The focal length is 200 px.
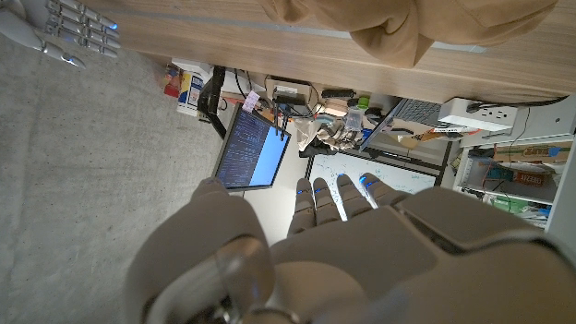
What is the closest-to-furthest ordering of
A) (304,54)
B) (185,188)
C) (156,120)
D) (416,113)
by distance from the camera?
(304,54) < (416,113) < (156,120) < (185,188)

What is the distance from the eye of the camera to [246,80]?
1.020 m

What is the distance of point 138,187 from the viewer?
1195 mm

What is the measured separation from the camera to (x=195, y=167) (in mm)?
1648

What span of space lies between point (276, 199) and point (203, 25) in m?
2.165

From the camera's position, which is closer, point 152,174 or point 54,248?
point 54,248

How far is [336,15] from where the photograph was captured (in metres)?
0.173

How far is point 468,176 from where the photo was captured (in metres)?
1.922

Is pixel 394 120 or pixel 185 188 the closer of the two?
pixel 394 120

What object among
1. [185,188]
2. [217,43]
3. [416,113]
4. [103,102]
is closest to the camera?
[217,43]

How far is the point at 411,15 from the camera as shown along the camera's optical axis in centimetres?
16.5

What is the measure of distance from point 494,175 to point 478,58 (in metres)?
1.993

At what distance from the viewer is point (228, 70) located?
921 millimetres

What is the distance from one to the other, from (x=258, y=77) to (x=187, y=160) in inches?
37.23

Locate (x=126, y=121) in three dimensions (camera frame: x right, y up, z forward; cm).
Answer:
(-83.4, 19.0, 106.1)

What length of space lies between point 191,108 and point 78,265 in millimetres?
890

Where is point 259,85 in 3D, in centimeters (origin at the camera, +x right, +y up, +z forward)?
(-14.2, 35.3, 104.6)

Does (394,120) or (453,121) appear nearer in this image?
(453,121)

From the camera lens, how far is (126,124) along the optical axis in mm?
1064

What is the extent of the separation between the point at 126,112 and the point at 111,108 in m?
0.074

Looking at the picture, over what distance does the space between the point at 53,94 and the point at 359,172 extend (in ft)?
6.803

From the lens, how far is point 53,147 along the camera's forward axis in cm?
81.2

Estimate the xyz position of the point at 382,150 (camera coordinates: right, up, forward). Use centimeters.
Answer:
(93.4, 10.5, 202.8)
